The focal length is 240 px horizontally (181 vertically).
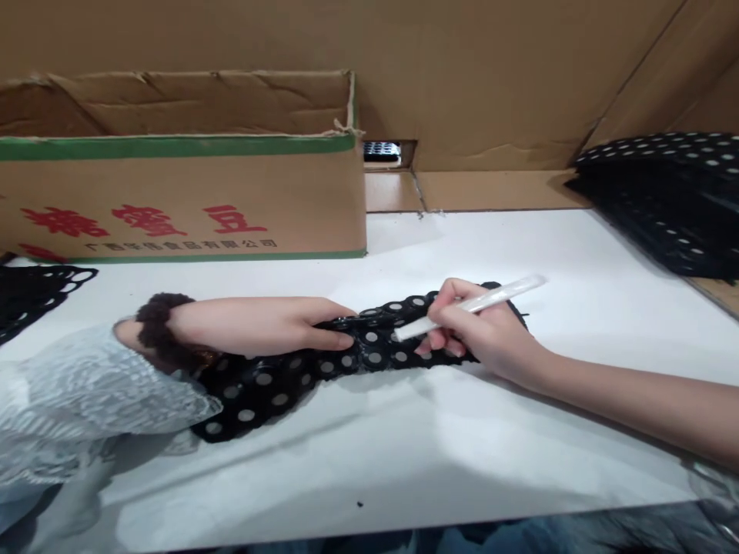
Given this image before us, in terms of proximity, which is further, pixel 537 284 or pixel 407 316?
pixel 407 316

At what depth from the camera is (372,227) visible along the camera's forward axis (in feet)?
1.19

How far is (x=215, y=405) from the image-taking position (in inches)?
6.55

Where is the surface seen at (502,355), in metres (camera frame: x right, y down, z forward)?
(0.085, 0.067, 0.145)

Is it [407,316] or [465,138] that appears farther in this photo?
[465,138]

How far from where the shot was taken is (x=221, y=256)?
29.9cm

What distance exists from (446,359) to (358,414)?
0.288 ft

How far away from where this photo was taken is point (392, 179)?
46.6cm

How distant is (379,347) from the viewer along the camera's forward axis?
7.74 inches

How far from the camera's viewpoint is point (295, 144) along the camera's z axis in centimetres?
17.7

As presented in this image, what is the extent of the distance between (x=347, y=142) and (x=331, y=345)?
0.20 m

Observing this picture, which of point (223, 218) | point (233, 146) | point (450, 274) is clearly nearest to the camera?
point (233, 146)

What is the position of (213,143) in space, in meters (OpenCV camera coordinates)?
(-0.106, -0.121, 0.180)

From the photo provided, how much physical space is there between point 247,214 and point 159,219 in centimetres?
7.4

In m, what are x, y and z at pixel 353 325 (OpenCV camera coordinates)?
(-0.012, 0.051, 0.191)

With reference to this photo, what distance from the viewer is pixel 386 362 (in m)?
0.19

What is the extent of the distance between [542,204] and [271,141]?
412 millimetres

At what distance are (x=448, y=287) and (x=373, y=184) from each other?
1.167 feet

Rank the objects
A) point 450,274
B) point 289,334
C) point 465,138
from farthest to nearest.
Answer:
1. point 465,138
2. point 450,274
3. point 289,334

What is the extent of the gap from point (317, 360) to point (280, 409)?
0.05 metres

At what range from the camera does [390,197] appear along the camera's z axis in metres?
0.42

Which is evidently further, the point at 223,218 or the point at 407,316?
the point at 223,218

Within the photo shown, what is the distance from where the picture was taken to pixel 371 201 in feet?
1.35
